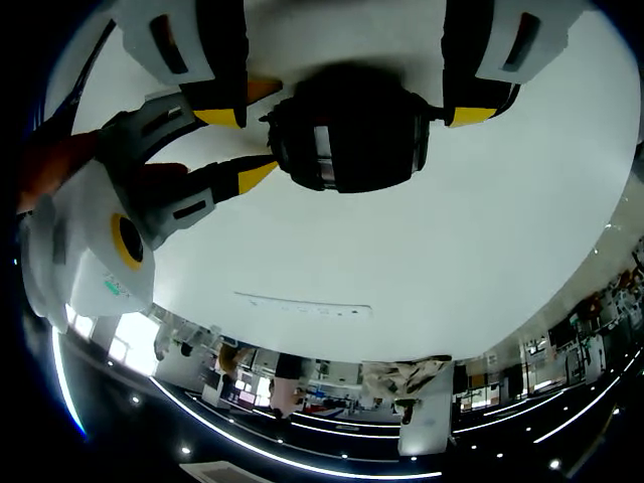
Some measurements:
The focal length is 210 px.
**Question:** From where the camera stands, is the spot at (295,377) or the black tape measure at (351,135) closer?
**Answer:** The closer one is the black tape measure at (351,135).

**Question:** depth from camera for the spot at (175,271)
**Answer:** Depth: 44.4 centimeters.

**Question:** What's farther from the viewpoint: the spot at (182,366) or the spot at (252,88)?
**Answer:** Looks like the spot at (182,366).

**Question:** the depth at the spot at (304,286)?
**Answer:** Close to 34.1 centimeters.

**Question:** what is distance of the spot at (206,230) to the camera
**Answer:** The spot at (206,230) sits about 28.1 centimeters away.

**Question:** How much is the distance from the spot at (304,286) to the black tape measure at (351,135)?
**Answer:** About 30.2 centimeters.

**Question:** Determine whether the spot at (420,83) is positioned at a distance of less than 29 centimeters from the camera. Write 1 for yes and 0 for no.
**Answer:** 1

